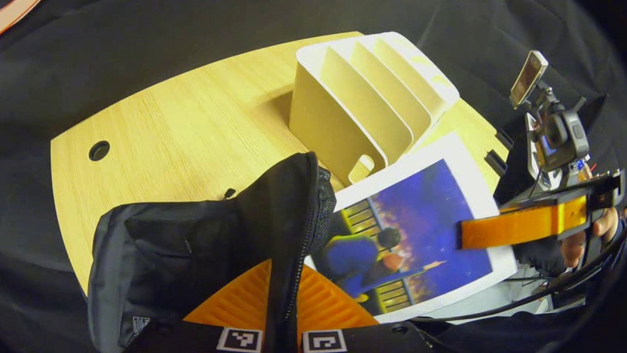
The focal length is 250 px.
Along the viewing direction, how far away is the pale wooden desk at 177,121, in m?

About 0.443 m.

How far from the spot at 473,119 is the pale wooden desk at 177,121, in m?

Around 0.832 m.

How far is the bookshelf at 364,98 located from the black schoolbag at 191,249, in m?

Around 0.376 m, point to point.

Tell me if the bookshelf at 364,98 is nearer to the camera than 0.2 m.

No

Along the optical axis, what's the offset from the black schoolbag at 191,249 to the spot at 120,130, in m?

by 0.128 m

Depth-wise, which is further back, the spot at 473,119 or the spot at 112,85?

The spot at 473,119 is the more distant one.

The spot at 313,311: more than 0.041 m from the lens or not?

Yes

